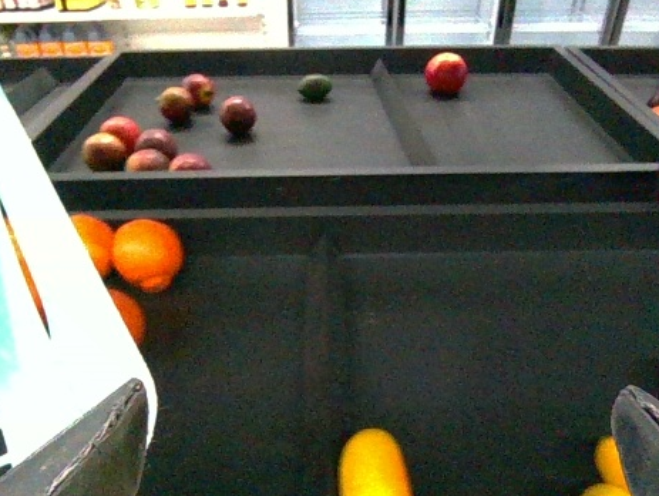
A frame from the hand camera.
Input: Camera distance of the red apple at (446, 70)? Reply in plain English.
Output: The red apple at (446, 70) sits about 115.7 centimetres away.
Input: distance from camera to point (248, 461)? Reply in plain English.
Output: It's roughly 52.1 centimetres from the lens.
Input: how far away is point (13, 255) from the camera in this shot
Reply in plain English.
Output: 35.5 centimetres.
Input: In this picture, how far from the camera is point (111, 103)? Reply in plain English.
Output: About 112.1 centimetres from the camera.
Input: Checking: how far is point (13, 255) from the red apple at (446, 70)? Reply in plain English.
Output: About 98.1 centimetres.
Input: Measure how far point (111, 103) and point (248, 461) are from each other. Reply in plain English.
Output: I get 84.5 centimetres.
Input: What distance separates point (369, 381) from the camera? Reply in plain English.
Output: It's 63.4 centimetres away.
